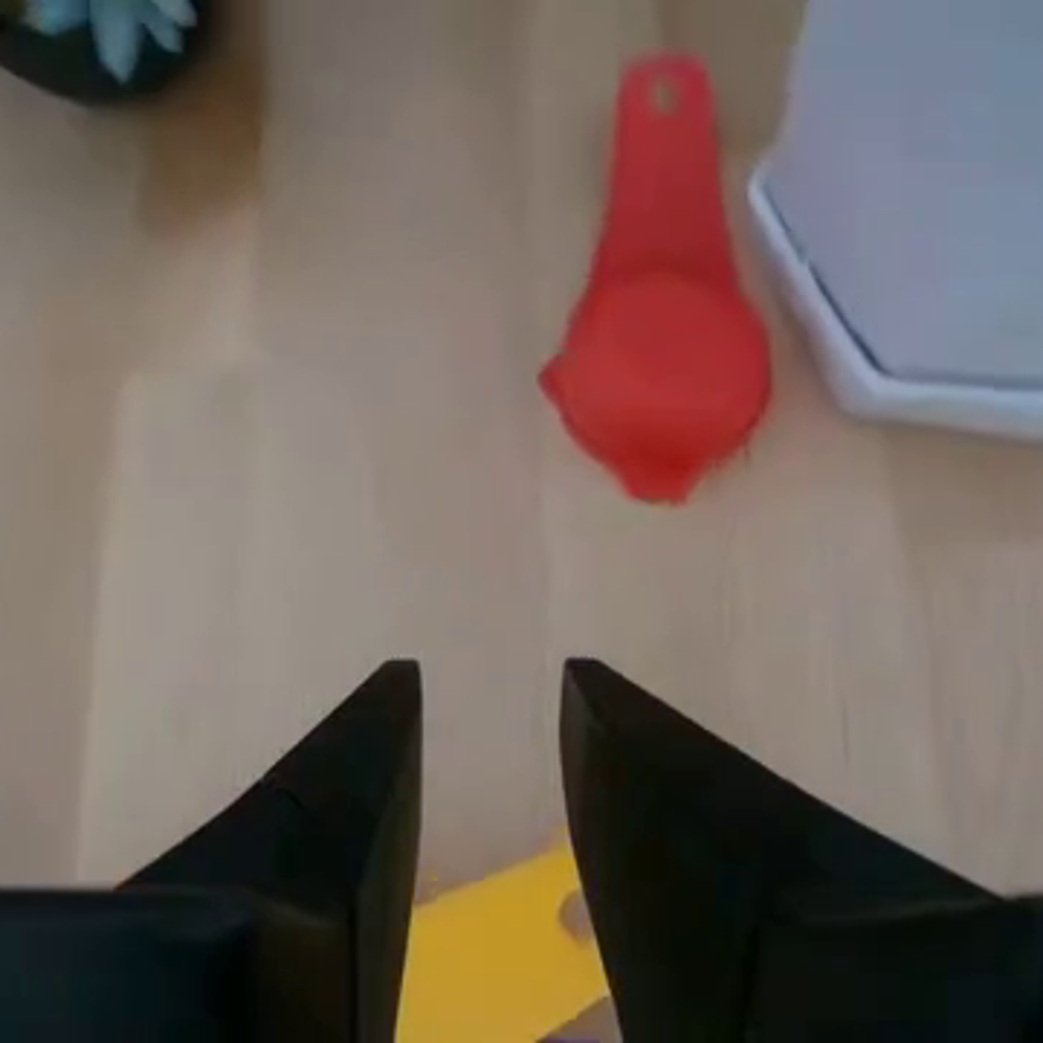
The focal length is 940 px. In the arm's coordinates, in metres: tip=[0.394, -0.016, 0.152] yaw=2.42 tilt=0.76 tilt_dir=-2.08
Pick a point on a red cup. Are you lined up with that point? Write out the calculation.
Red cup: pixel (653, 369)
Spot straight below the gripper: (556, 821)
Offset right in the picture ≈ 0.035 m
Offset up in the picture ≈ 0.112 m
Picture right, in the arm's axes = (cos(yaw), sin(yaw)) = (cos(2.42), sin(2.42)) = (-0.751, 0.661)
Picture up, in the arm's axes = (-sin(yaw), cos(yaw)) = (-0.661, -0.751)
Move = offset right · picture right + offset up · picture up = 0.035 · (-0.751, 0.661) + 0.112 · (-0.661, -0.751) = (-0.100, -0.061) m
Goal = tip + move = (0.394, -0.016) + (-0.100, -0.061) = (0.294, -0.077) m
Distance to move = √((-0.100)² + (-0.061)²) = 0.117 m
Lined up (within 0.02 m)? 0.117 ≥ 0.02, so no
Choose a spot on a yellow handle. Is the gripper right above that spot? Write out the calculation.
Yellow handle: pixel (499, 934)
Spot straight below the gripper: (556, 821)
Offset right in the picture ≈ -0.010 m
Offset up in the picture ≈ -0.028 m
Picture right, in the arm's axes = (cos(yaw), sin(yaw)) = (cos(2.42), sin(2.42)) = (-0.751, 0.661)
Picture up, in the arm's axes = (-sin(yaw), cos(yaw)) = (-0.661, -0.751)
Move = offset right · picture right + offset up · picture up = -0.010 · (-0.751, 0.661) + (-0.028) · (-0.661, -0.751) = (0.026, 0.014) m
Goal = tip + move = (0.394, -0.016) + (0.026, 0.014) = (0.420, -0.002) m
Distance to move = √(0.026² + 0.014²) = 0.030 m
Lined up (within 0.02 m)? 0.030 ≥ 0.02, so no
